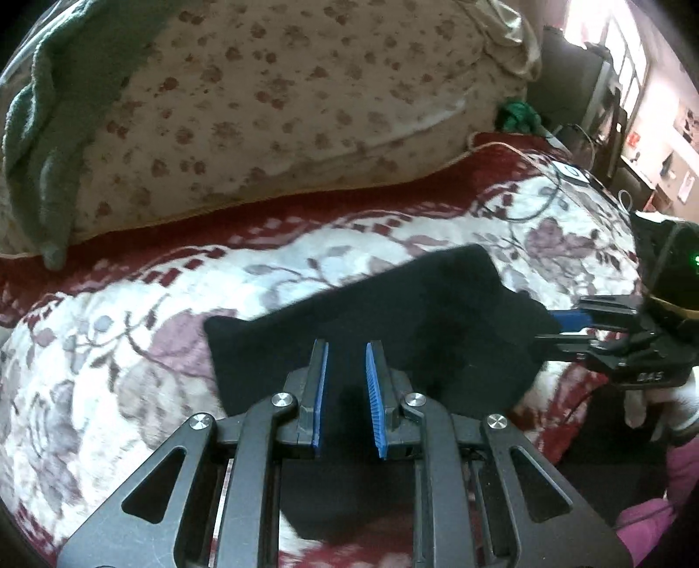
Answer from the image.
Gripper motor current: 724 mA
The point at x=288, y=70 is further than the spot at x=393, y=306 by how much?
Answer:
6.1 inches
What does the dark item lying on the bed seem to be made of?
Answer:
Soft fabric
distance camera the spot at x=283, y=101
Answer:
14.0 inches
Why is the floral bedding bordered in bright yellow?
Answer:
The border is actually dark red.
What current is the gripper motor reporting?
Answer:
The gripper motor is reporting 724 mA.
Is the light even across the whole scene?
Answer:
No, the window at the upper right is very bright while much of the rest is dimmer.
